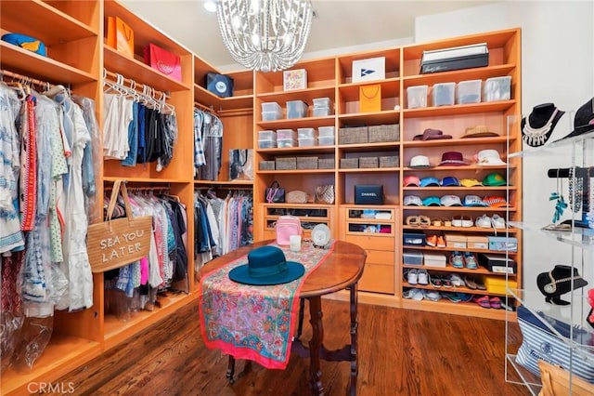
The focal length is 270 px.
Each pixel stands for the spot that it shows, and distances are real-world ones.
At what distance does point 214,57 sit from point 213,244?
2.31m

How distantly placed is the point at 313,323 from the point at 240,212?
6.25 feet

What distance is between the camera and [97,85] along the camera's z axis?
1.77 meters

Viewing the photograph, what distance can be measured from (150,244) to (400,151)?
228 centimetres

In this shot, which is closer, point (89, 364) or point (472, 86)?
point (89, 364)

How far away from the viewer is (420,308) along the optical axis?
2453 millimetres

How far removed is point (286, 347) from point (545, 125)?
1.72 metres

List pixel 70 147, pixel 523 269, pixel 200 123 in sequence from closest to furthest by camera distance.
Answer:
pixel 70 147
pixel 523 269
pixel 200 123

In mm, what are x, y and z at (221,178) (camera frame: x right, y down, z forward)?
(-949, -239, 3367)

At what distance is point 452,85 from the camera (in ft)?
7.88

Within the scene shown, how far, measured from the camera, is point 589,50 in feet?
4.75

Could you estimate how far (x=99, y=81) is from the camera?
5.80 feet

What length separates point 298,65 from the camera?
280 cm

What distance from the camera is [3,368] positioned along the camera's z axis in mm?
1481

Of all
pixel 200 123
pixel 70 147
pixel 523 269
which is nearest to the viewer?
pixel 70 147

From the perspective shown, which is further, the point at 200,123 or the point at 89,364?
the point at 200,123

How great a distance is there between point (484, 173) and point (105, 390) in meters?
3.28

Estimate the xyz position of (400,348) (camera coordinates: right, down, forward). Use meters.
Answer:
(0.72, 1.04, 1.86)

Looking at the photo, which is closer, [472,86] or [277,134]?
[472,86]

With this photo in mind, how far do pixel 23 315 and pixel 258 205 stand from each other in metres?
1.90

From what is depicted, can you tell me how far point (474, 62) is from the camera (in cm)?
230

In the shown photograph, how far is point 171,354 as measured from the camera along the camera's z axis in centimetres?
180

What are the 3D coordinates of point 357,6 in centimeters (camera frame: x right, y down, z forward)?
(55, -173, 243)
